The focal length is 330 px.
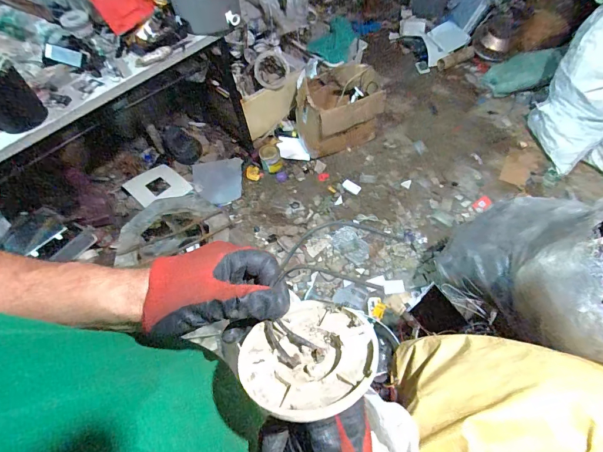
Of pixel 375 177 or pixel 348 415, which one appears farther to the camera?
pixel 375 177

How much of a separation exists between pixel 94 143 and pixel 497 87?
2251mm

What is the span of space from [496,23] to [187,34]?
74.98 inches

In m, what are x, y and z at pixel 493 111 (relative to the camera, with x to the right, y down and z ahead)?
(1.086, -0.650, 1.885)

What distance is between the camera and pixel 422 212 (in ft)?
5.09

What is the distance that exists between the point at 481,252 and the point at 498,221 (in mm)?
127

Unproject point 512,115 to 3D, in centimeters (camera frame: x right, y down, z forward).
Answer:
(116.8, -60.9, 184.2)

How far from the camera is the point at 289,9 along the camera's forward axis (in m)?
1.62

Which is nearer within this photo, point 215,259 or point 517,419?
point 215,259

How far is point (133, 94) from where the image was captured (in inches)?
48.66

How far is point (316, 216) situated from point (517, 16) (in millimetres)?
1711

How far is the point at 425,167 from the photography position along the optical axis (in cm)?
168.8

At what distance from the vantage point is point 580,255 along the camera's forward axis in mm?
665

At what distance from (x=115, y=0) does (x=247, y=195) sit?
897mm

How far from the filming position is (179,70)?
4.034 ft

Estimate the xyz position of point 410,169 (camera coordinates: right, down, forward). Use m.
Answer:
(0.556, -0.289, 1.698)

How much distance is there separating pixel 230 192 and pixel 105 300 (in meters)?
1.48

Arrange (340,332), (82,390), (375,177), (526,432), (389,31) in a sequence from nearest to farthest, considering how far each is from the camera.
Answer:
(82,390), (340,332), (526,432), (375,177), (389,31)

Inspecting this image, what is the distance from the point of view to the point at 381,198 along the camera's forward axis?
1628mm

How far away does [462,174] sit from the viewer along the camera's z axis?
163.6 cm

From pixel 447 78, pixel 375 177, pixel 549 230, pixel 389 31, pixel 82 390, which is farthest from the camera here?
pixel 389 31

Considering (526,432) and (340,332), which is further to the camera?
(526,432)

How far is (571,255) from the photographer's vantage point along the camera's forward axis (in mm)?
685
